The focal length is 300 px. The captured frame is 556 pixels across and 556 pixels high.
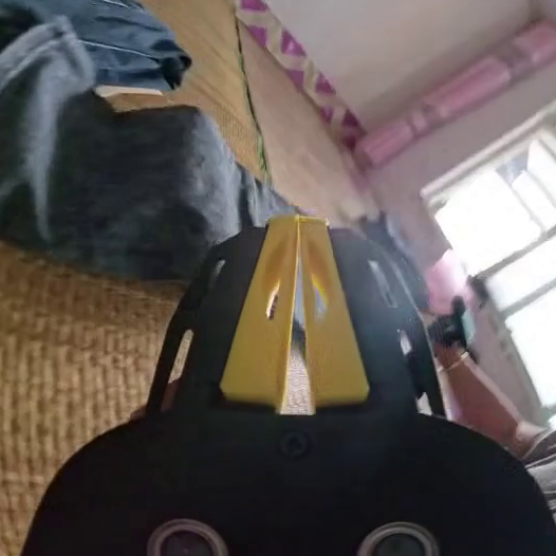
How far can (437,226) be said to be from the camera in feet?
8.373

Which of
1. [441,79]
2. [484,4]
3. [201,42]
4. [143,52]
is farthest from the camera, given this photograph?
[441,79]

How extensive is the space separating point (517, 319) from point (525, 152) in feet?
5.786

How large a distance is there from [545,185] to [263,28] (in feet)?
10.319

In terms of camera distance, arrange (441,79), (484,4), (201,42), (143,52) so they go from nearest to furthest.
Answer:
(143,52)
(201,42)
(484,4)
(441,79)

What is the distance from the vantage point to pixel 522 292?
211.1 cm

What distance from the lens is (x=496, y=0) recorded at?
1635mm

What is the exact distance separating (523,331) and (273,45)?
3.440 metres

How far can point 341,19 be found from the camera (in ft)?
6.538

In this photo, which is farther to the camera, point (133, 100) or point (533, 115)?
point (533, 115)

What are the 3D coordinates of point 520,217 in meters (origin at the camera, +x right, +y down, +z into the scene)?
(2.314, -0.475, 2.206)

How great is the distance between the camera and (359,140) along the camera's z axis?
3214mm

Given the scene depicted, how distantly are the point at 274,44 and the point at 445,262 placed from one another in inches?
94.29

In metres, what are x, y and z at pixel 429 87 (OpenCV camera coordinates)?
(1.771, -2.165, 2.679)

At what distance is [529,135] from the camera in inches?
84.85

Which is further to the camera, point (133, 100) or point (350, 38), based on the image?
point (350, 38)

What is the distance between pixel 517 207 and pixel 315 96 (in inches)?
93.51

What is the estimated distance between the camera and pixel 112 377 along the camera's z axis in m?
0.238

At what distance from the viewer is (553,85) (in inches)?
71.47

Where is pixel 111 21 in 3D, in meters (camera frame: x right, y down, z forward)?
(-0.257, -0.350, 0.285)

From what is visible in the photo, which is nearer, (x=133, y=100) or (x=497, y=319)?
(x=133, y=100)

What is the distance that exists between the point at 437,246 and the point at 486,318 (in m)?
0.806

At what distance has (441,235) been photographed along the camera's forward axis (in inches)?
98.96
